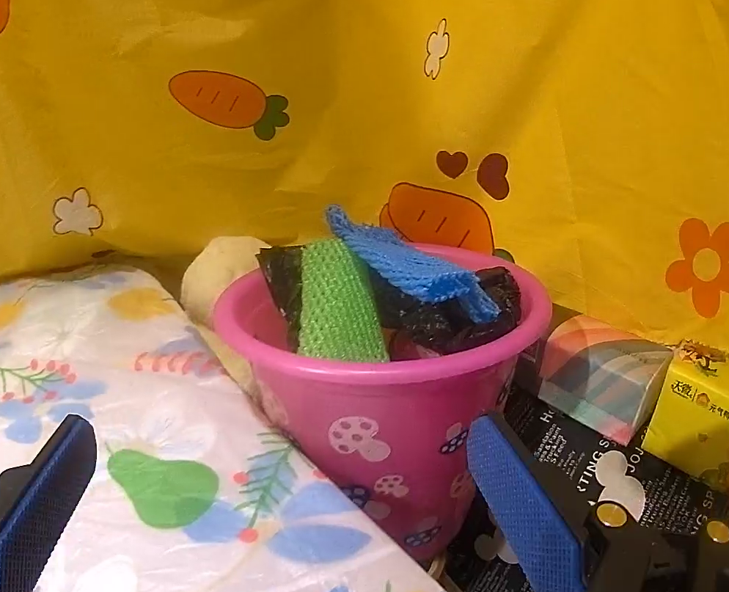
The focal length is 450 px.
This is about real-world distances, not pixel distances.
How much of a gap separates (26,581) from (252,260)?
18.87 inches

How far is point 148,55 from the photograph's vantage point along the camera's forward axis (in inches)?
19.23

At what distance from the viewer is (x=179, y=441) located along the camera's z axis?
0.279 m

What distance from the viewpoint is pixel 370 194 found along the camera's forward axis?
2.039ft

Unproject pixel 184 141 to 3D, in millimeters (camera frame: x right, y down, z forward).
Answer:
(-240, -213, 559)

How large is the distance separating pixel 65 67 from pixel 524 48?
20.24 inches

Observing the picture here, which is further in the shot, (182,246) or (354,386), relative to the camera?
(182,246)

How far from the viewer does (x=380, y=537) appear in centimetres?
21.9

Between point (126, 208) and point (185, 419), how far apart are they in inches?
12.79

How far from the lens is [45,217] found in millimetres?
424

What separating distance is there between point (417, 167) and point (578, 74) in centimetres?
22.0

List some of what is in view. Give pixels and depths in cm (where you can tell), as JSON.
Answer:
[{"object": "pink bucket", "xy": [393, 404], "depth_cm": 24.3}, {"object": "blue foam net", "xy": [415, 265]}, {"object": "green foam net", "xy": [342, 309]}, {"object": "crumpled black bag", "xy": [437, 309]}, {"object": "rainbow box", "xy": [598, 375], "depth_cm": 35.0}]

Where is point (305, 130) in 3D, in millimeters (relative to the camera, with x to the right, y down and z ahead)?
(-79, -239, 623)

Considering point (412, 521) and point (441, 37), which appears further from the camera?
point (441, 37)

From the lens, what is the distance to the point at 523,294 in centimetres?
32.3

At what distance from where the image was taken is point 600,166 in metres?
0.374

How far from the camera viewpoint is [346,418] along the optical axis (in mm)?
252
